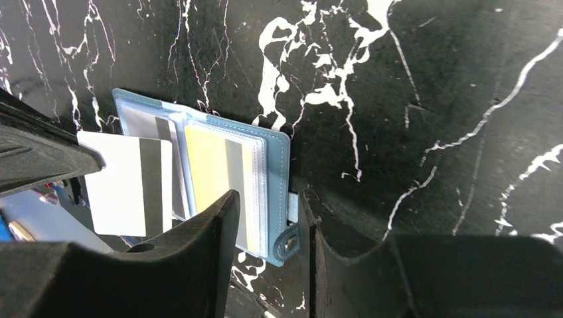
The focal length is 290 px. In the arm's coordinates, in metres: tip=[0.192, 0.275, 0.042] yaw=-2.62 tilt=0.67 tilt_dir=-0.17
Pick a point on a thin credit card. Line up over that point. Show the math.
Thin credit card: at (129, 188)
Where the gripper would land: (289, 175)
Error right in the picture ≈ -0.096 m
Error up in the picture ≈ -0.017 m
Picture right, in the arm's axes = (cos(yaw), sin(yaw)) = (cos(-2.62), sin(-2.62)) = (-0.867, -0.498)
Picture up, in the arm's axes = (-sin(yaw), cos(yaw)) = (0.498, -0.867)
Move = error right * picture right + error up * picture up = -0.096 * (-0.867, -0.498) + (-0.017) * (0.498, -0.867) = (0.075, 0.063) m
New position = tip + move = (0.192, 0.275) + (0.075, 0.063) = (0.267, 0.338) m
Distance to move = sqrt(0.075^2 + 0.063^2) = 0.098 m
Lined up to begin with (within 0.02 m)? 0.098 >= 0.02, so no
